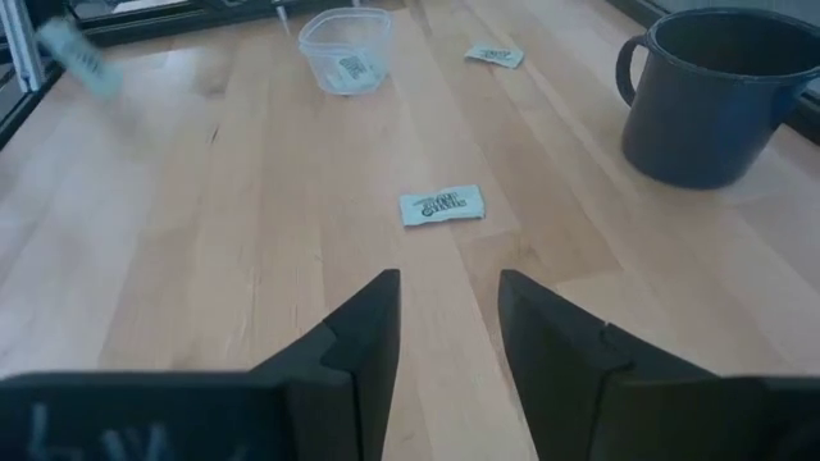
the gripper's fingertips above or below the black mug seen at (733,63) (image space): below
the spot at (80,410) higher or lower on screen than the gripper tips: lower
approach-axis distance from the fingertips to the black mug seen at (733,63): 23.5 centimeters
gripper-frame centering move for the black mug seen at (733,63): 22.9 centimeters to the right; 6.4 centimeters up
